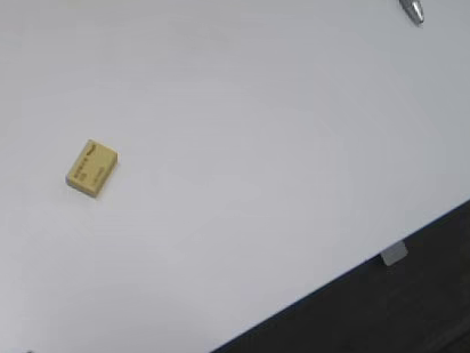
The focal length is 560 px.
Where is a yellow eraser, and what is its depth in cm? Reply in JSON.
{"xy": [88, 176], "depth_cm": 32.7}
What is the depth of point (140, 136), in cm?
35.0
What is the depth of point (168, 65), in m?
0.368
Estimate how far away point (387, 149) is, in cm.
36.4
